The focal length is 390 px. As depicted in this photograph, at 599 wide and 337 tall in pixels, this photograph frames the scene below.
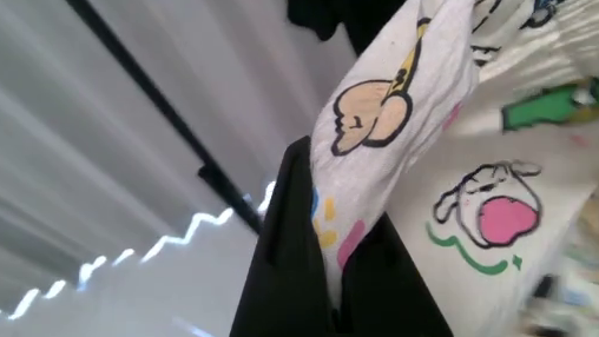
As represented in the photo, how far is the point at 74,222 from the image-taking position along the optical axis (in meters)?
1.394

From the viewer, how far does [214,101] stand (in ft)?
4.000

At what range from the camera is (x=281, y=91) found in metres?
1.251

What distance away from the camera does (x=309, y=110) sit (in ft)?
4.374

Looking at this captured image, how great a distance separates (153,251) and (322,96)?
0.896 m

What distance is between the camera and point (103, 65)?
1.022m

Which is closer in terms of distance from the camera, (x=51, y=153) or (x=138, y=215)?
(x=51, y=153)

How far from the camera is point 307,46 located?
45.79 inches

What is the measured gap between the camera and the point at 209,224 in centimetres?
149.5

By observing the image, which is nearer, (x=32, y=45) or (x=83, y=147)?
(x=32, y=45)

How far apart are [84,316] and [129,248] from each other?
0.294 metres

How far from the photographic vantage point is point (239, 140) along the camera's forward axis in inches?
53.34

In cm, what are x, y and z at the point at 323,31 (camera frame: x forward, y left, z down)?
(69.6, -4.4, -24.9)

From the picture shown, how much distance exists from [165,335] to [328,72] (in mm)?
1026

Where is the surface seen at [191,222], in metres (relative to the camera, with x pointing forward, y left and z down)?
(1.545, 0.434, 0.214)

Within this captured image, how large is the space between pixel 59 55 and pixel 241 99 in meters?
0.515

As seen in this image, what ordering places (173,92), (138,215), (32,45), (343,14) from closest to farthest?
(343,14), (32,45), (173,92), (138,215)

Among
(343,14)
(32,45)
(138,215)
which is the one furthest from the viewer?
(138,215)

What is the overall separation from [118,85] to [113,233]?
2.236 ft

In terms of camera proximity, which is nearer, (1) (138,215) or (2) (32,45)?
(2) (32,45)

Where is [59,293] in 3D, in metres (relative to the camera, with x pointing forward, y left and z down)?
(1.567, 0.994, 0.521)

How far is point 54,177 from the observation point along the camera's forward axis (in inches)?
48.48

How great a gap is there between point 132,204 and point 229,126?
47.9cm
